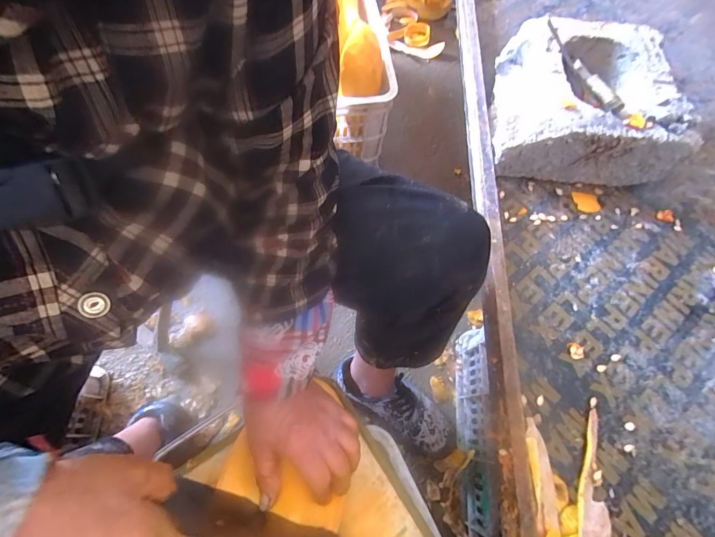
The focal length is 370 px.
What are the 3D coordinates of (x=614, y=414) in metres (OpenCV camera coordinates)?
(0.312, 0.177, 0.459)

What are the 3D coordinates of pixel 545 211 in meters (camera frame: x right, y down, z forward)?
(0.275, -0.083, 0.547)

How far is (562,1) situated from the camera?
77.8cm

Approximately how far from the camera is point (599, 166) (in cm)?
52.0

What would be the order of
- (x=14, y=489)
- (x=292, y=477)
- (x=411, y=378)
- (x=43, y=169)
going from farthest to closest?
(x=411, y=378)
(x=292, y=477)
(x=14, y=489)
(x=43, y=169)

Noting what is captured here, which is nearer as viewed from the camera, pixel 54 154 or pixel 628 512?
pixel 54 154

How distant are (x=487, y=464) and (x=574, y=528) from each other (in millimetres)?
230

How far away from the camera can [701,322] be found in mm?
513

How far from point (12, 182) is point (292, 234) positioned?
0.182 m

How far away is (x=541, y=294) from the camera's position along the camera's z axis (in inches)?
19.74

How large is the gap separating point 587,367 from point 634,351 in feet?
0.240

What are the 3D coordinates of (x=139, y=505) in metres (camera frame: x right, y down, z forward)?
(-0.148, 0.160, 0.250)

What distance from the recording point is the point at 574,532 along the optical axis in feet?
1.337

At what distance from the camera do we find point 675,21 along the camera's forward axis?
0.766 m

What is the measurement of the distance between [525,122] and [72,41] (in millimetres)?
516

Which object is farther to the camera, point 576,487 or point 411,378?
point 411,378

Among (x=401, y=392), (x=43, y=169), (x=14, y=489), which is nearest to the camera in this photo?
(x=43, y=169)

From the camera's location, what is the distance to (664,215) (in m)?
0.554

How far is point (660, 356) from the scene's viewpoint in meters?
0.488

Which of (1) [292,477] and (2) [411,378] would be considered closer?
(1) [292,477]

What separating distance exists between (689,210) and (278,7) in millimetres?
674

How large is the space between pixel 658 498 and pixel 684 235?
364 millimetres

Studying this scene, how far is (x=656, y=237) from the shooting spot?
549 mm
